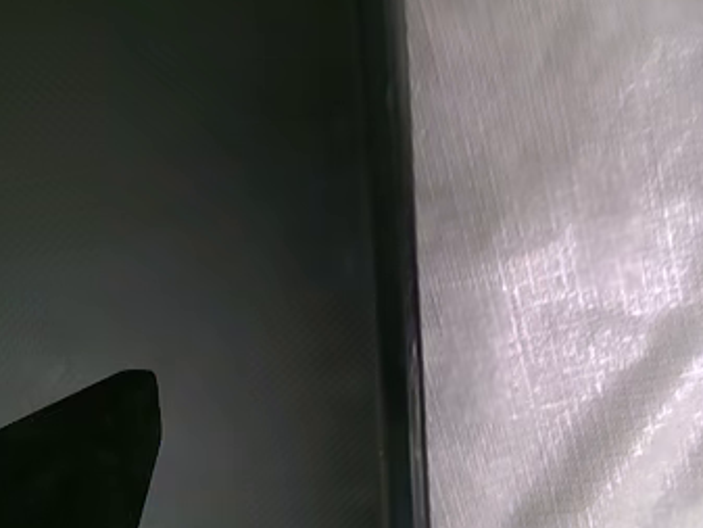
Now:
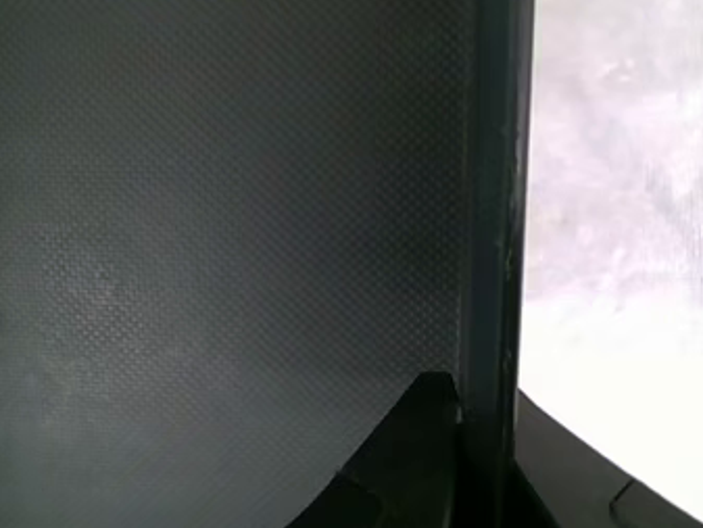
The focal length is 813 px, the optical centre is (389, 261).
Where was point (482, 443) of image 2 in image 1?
on the gripper
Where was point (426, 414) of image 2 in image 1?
on the gripper
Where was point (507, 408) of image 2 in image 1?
on the gripper
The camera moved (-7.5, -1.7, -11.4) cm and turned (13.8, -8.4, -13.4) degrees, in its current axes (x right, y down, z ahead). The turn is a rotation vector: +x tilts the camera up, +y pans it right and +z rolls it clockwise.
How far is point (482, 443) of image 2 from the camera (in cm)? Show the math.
In image 1: it moves with the camera, so can't triangulate
Depth ≈ 8.4 cm
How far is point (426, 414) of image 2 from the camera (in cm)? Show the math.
In image 1: it moves with the camera, so can't triangulate
Depth ≈ 9.0 cm
